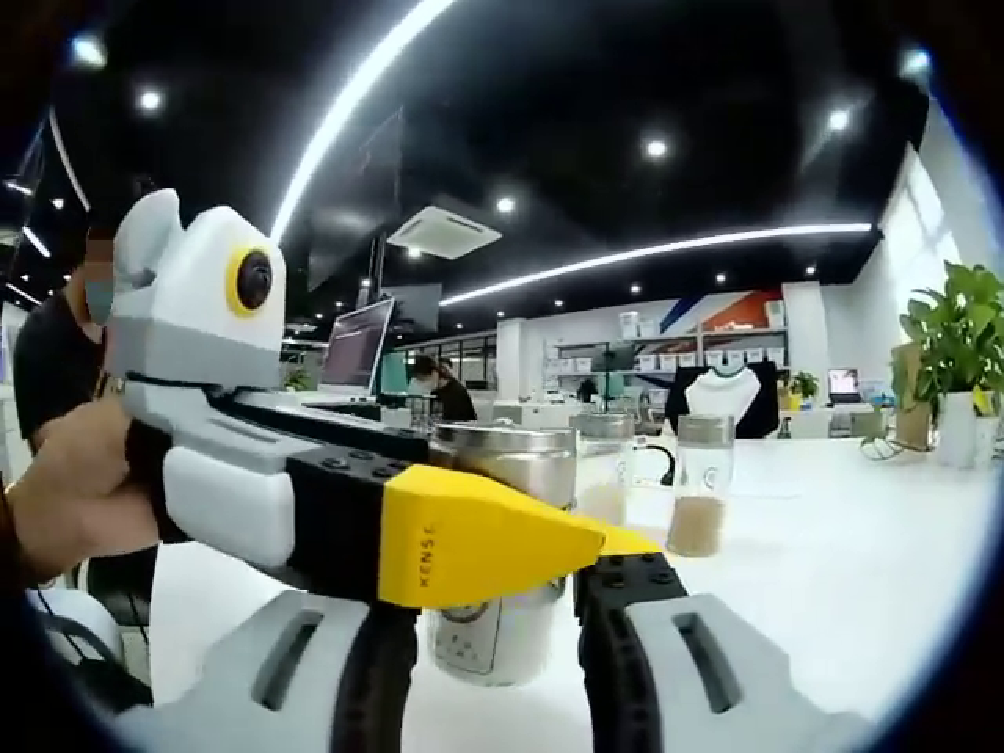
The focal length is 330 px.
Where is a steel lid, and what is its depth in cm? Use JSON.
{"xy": [479, 438], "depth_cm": 8.0}
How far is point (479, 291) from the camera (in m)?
5.314
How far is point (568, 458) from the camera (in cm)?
8.6
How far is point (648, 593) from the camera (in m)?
0.062
